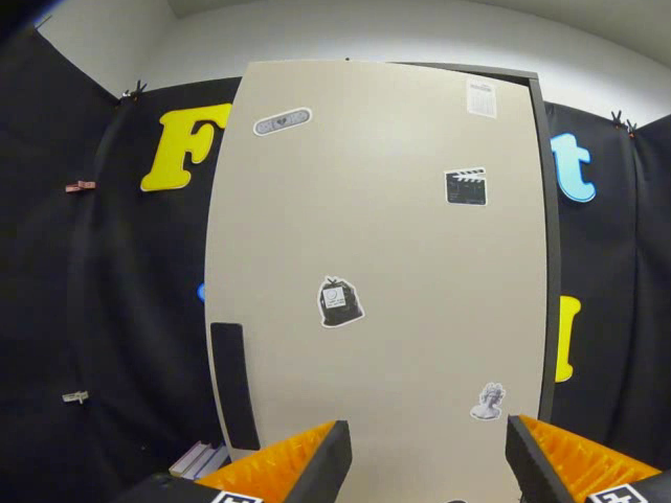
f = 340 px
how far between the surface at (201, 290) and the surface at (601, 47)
Best guess: 188.9 centimetres.
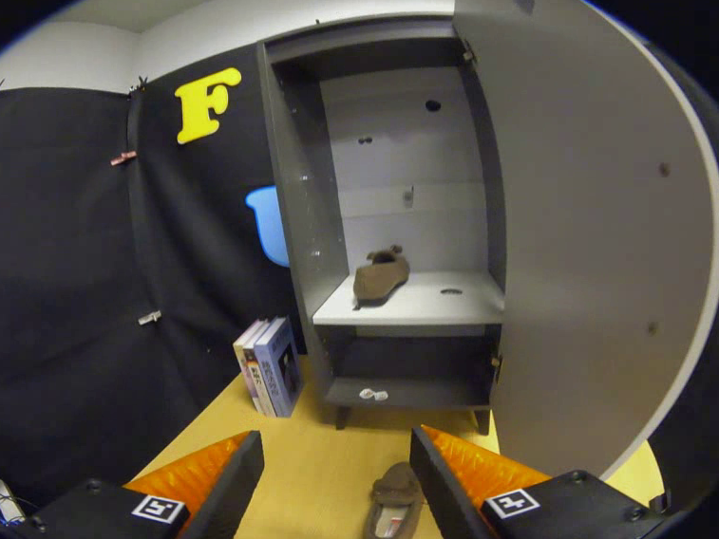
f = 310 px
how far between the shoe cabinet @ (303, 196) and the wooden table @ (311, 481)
Best guess: 62.4 centimetres.
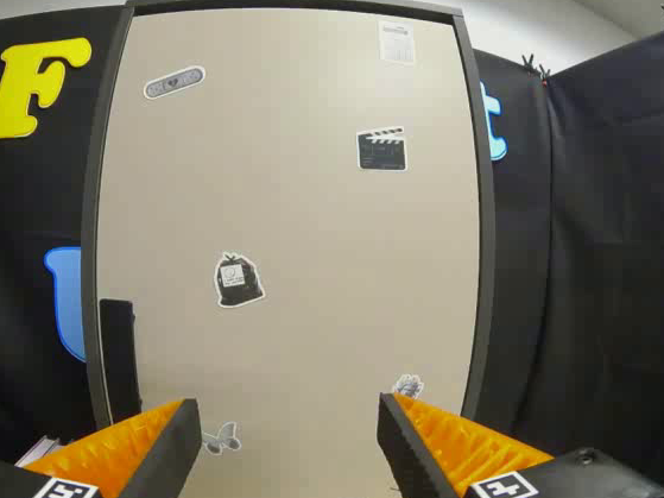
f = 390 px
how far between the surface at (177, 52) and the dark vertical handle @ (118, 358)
Best guess: 31.4 centimetres.
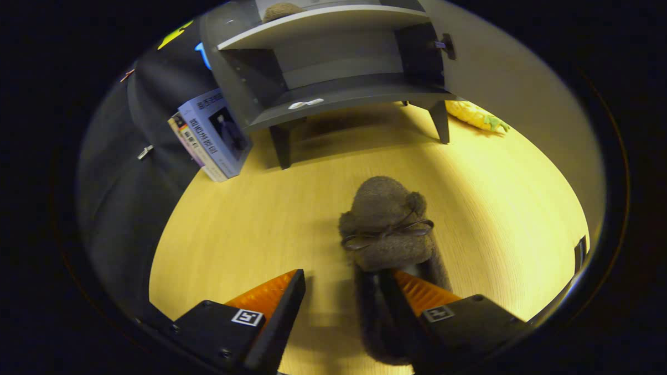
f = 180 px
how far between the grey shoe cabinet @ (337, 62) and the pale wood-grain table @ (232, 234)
Best guess: 54.6 centimetres.
